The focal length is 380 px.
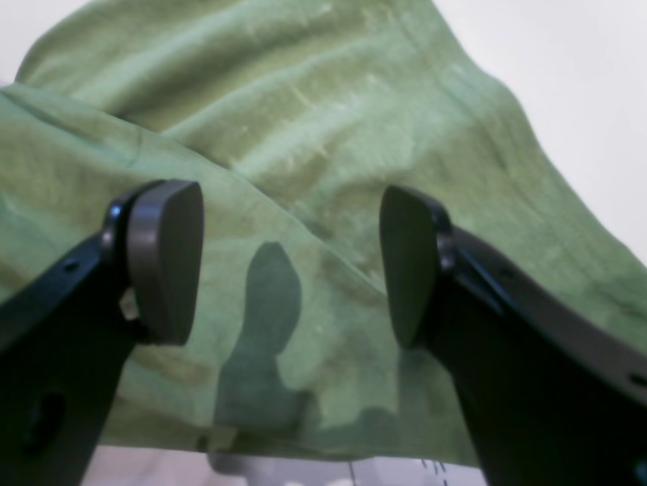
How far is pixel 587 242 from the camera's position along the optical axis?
155 mm

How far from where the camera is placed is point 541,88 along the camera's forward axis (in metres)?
0.164

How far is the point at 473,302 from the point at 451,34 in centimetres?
14.1

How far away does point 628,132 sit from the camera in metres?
0.157

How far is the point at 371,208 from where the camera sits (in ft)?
0.522

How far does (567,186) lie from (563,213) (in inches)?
0.42

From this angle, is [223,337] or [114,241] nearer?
[114,241]

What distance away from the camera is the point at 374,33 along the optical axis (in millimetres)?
179

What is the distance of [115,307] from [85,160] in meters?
0.136

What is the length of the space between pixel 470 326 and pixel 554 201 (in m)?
0.107

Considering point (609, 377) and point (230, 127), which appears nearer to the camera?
point (609, 377)

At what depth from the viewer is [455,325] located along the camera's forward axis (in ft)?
0.270

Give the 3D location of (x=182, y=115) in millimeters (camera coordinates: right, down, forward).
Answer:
(-71, -64, 184)

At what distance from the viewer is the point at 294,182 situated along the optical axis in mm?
174

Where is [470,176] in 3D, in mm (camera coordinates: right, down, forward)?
(61, -28, 166)

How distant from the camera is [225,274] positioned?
16.3cm

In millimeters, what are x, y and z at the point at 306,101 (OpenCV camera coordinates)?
(-8, -68, 181)

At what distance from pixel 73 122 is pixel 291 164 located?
11.4 cm

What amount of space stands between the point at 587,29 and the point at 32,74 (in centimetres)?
28.0

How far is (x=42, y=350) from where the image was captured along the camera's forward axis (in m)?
0.057
